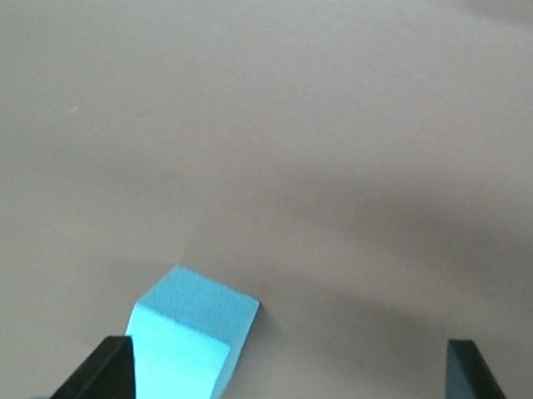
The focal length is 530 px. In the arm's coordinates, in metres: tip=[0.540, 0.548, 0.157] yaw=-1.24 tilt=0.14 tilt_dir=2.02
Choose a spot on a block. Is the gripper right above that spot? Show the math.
Block: pixel (191, 321)
Spot straight below the gripper: (346, 220)
Gap right in the image ≈ -0.082 m
Gap up in the image ≈ -0.048 m
Image right, in the arm's axes = (cos(yaw), sin(yaw)) = (cos(-1.24), sin(-1.24)) = (0.325, -0.946)
Image up, in the arm's axes = (-sin(yaw), cos(yaw)) = (0.946, 0.325)
Move = gap right · image right + gap up · image up = -0.082 · (0.325, -0.946) + (-0.048) · (0.946, 0.325) = (-0.072, 0.062) m
New position = tip + move = (0.540, 0.548) + (-0.072, 0.062) = (0.468, 0.610) m
Distance to move = √((-0.072)² + 0.062²) = 0.095 m
Lined up (within 0.02 m)? 0.095 ≥ 0.02, so no
